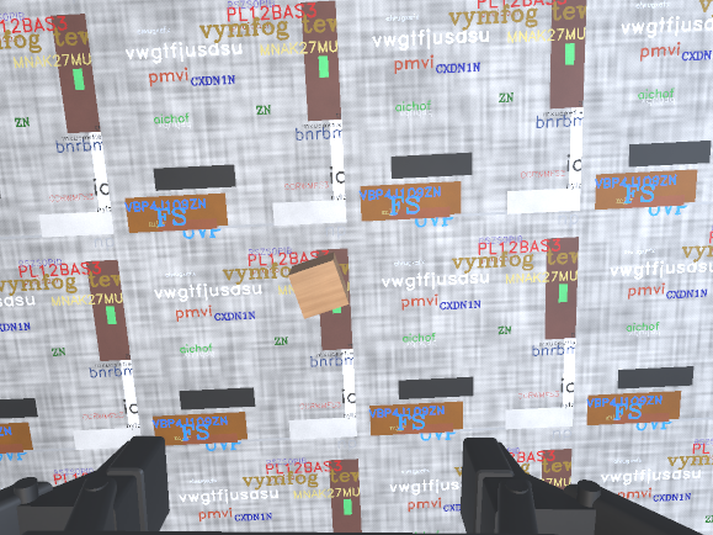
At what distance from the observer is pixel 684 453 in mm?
490

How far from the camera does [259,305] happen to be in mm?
455

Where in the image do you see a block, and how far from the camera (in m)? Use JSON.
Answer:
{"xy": [319, 285], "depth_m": 0.417}

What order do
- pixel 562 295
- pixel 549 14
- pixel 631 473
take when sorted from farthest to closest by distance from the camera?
pixel 631 473
pixel 562 295
pixel 549 14

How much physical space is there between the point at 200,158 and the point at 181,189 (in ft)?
0.09

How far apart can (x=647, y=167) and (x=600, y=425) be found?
0.709ft

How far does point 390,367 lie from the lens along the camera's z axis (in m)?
0.47

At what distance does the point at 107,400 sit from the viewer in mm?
469

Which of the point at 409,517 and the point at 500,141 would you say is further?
the point at 409,517

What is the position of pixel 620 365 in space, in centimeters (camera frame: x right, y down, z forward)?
(21.8, 8.1, 47.2)

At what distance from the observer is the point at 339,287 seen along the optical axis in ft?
1.37

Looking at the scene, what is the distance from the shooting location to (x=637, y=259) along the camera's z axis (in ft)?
1.49

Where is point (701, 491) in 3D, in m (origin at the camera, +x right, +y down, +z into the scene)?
(0.299, 0.194, 0.498)

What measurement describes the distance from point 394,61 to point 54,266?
30.9 cm

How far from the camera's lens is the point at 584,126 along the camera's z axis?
1.418 ft

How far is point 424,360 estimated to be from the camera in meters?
0.47

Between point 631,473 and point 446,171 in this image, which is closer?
point 446,171

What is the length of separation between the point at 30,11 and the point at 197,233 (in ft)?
0.65
